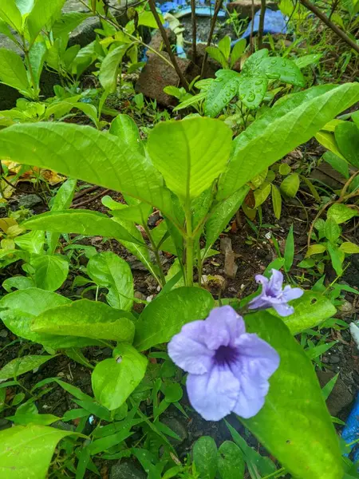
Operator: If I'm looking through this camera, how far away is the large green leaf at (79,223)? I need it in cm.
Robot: about 31.8 centimetres
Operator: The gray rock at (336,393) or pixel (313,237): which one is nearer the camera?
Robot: the gray rock at (336,393)
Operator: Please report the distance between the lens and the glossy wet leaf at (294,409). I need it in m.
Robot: about 0.269 metres
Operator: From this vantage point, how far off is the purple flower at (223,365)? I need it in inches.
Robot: about 10.6 inches
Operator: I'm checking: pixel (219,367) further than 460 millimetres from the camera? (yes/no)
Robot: no
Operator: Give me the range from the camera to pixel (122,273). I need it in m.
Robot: about 0.382 metres
